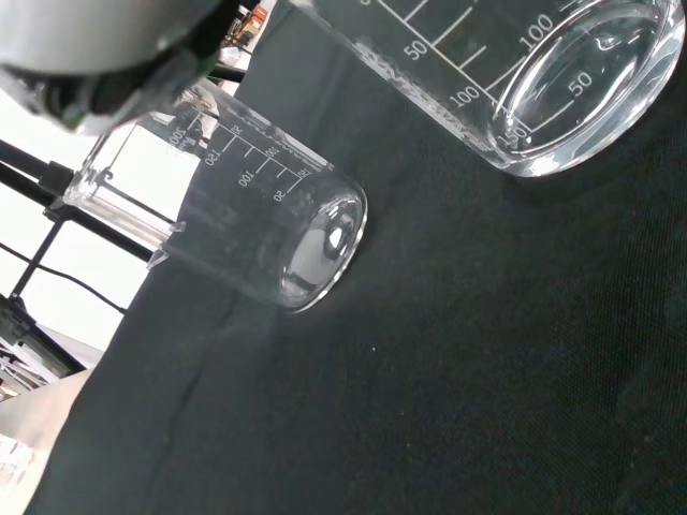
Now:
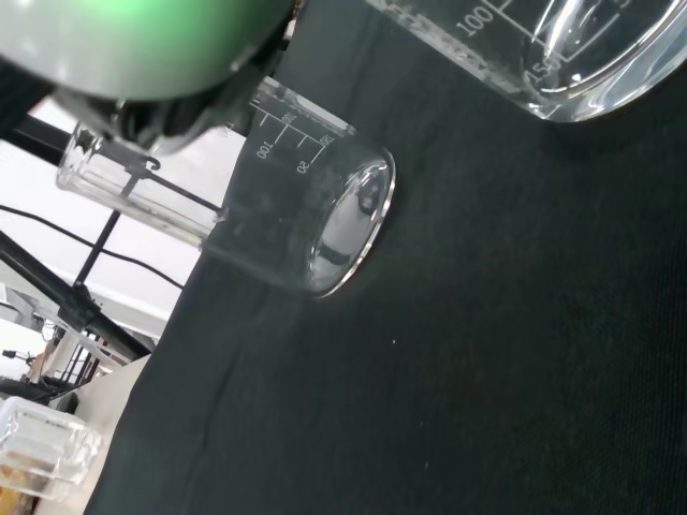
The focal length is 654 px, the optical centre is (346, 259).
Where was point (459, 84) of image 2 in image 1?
[427, 134]
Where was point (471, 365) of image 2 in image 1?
[447, 365]
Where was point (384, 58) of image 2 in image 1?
[351, 102]
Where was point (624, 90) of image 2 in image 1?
[572, 156]
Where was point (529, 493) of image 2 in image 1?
[499, 458]
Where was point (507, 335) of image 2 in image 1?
[477, 340]
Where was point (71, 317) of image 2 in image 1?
[6, 329]
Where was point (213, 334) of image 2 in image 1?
[171, 346]
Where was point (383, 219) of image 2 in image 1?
[357, 245]
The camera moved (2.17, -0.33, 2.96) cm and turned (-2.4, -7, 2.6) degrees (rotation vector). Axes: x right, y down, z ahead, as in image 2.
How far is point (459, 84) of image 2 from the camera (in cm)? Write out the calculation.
Same point in image 1: (427, 134)
Lens distortion: small
With the camera's turn undone = (427, 134) rotated by (2.4, 7, -2.6) degrees = (504, 97)
Parallax in x = 504 - 459 = 45 px
Pixels from centre = 504 - 346 = 158 px
Depth = (focal length × move right - pixels from centre × move ahead) / parallax = (654 × 2.17 - 158 × 2.96) / 45 = (1419.18 - 467.68) / 45 = 951.5 / 45 = 21.1 cm
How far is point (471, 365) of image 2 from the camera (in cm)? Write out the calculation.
Same point in image 1: (447, 365)
Lens distortion: small
With the camera's turn undone = (447, 365) rotated by (2.4, 7, -2.6) degrees = (534, 333)
Parallax in x = 534 - 471 = 63 px
Pixels from centre = 534 - 346 = 188 px
Depth = (focal length × move right - pixels from centre × move ahead) / parallax = (654 × 2.17 - 188 × 2.96) / 63 = (1419.18 - 556.48) / 63 = 862.7 / 63 = 13.7 cm
